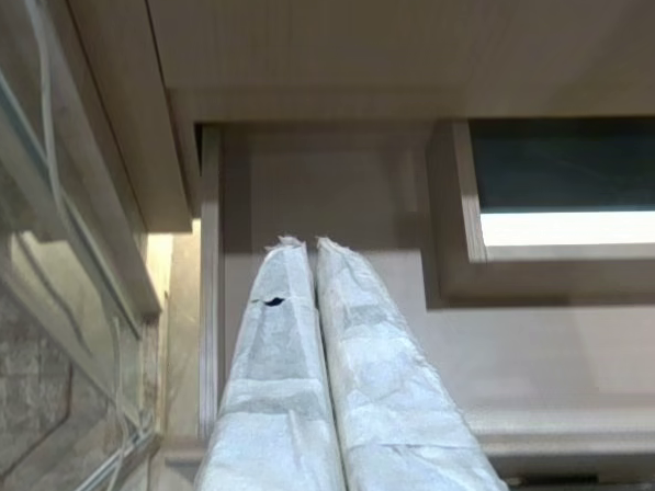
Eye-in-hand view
Depth reading at the point at (435, 136)? In cm, please. Just the number.
80.8
Please identify which of the point at (147, 240) and the point at (119, 69) is nearest the camera.
point at (119, 69)
closer to camera: the point at (573, 376) or the point at (138, 102)?
point at (138, 102)
Is the point at (555, 76) less than 100 cm out from the lens? Reply YES or NO.
YES
Please tell me the depth of the point at (469, 335) as seen from the camera. In cm, please. Just the number.
77.1
how far between the point at (469, 335) and the point at (573, 376)
In cm, please. Just the number.
11.6
